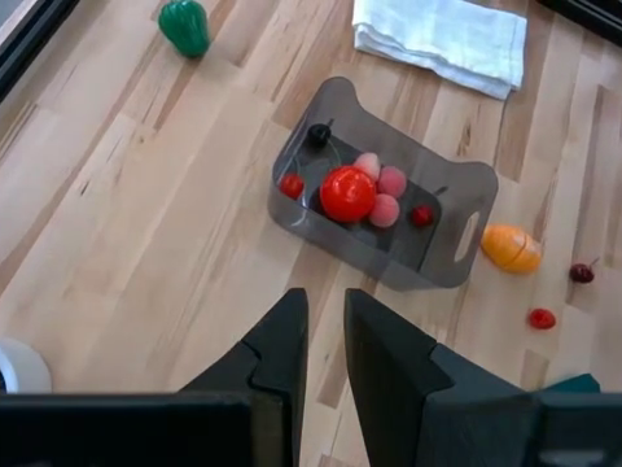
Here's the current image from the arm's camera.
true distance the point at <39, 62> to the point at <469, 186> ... 45.0 centimetres
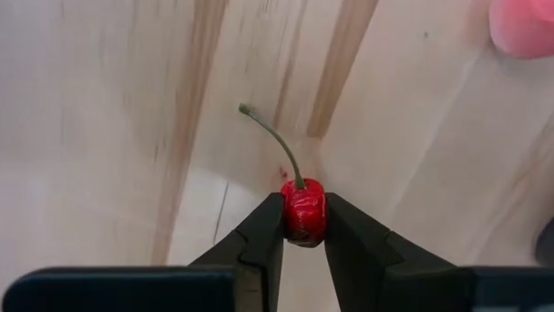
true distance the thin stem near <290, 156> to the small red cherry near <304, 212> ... 2.1 centimetres
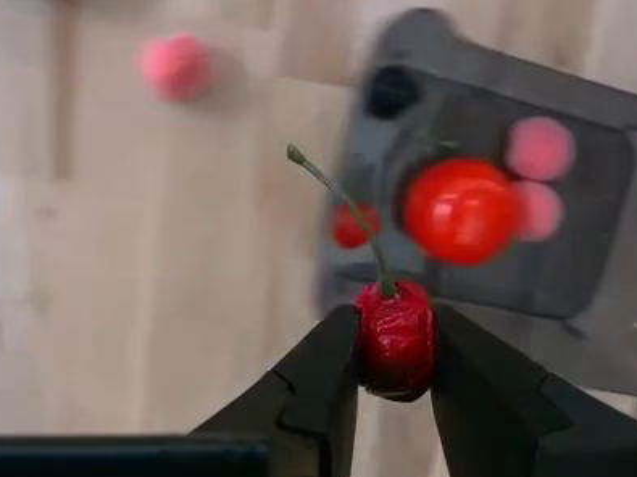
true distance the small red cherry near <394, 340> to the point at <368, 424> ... 23.9 centimetres
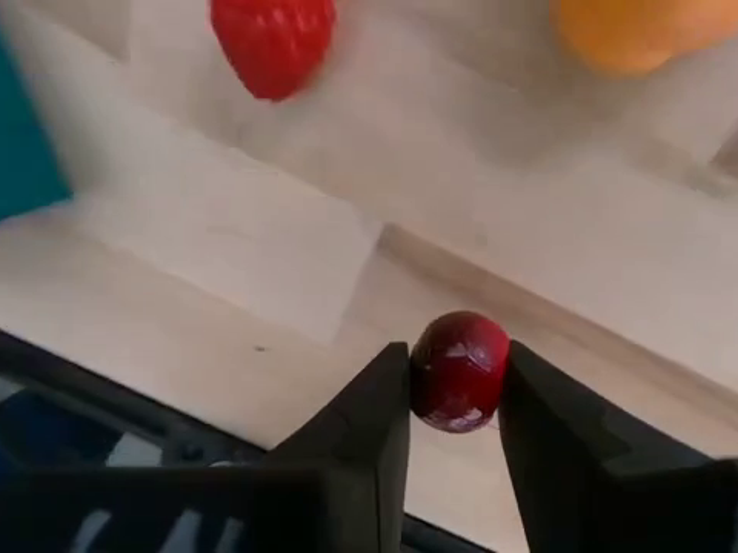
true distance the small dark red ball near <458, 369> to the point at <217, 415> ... 10.7 centimetres
